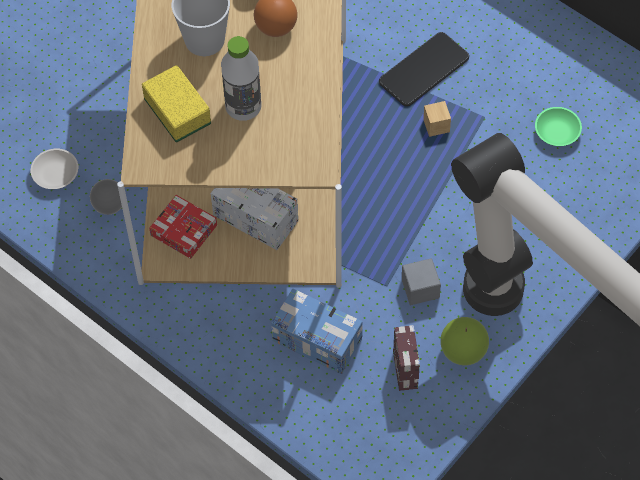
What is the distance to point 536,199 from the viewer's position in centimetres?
258.5

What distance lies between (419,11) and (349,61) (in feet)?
0.537

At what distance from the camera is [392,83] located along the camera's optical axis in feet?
10.029

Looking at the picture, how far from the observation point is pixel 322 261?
9.483 ft

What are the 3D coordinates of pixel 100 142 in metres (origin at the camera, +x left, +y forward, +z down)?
(0.370, 3.016, -0.164)

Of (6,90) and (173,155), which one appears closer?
(173,155)

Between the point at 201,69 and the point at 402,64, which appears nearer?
the point at 201,69

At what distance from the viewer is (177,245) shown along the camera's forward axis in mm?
2883

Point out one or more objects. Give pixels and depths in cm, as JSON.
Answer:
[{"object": "box", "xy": [183, 226], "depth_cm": 289.5}]

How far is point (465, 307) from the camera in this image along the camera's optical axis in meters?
2.855

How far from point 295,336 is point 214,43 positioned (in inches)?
18.40

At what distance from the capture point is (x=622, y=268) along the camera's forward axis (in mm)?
2566

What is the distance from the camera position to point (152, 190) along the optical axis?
9.712ft

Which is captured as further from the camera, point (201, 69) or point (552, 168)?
point (552, 168)

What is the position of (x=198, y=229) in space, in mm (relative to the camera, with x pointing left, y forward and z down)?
(196, 2892, -17)

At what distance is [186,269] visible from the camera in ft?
9.469

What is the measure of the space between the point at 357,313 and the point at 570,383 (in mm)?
1010

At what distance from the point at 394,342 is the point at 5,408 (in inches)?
30.30
